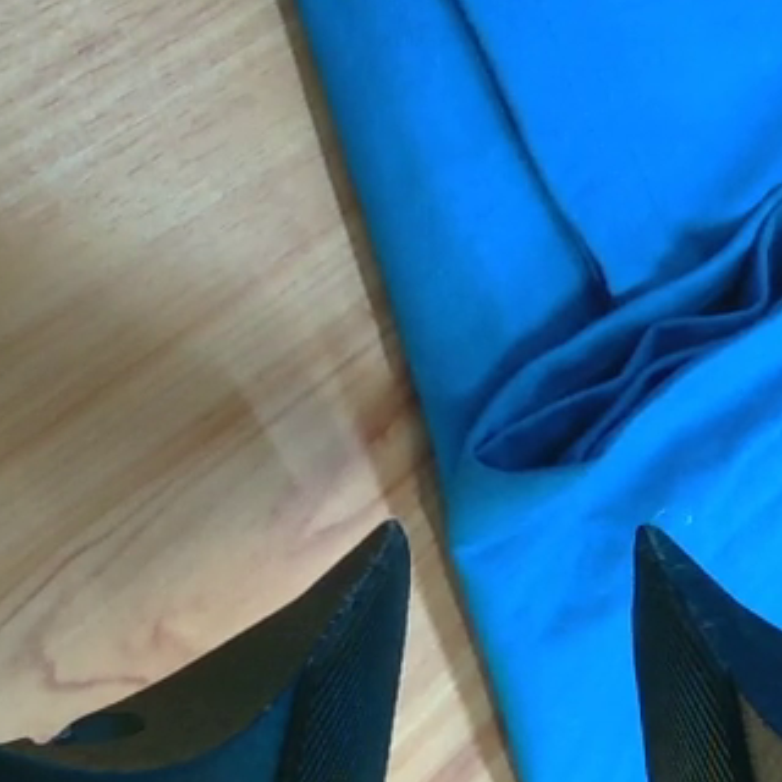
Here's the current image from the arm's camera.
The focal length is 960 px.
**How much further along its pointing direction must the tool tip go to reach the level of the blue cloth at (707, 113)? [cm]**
7.7

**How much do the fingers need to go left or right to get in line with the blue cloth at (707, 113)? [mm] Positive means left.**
-35

